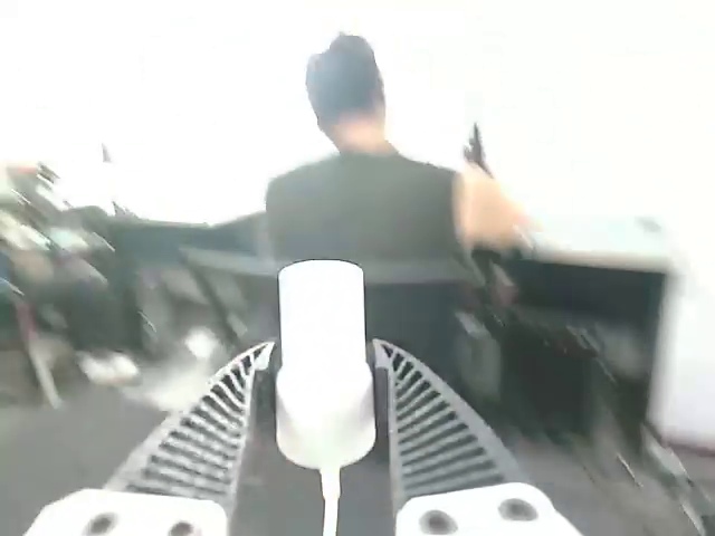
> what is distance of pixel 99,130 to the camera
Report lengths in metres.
roughly 2.746 metres
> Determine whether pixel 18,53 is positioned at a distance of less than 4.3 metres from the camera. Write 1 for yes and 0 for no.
1
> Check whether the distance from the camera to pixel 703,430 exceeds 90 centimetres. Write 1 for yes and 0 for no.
1
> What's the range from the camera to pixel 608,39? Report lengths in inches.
roughly 68.9 inches
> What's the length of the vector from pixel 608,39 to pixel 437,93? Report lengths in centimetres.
roughly 61.7 centimetres
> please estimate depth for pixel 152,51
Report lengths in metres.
roughly 2.554 metres
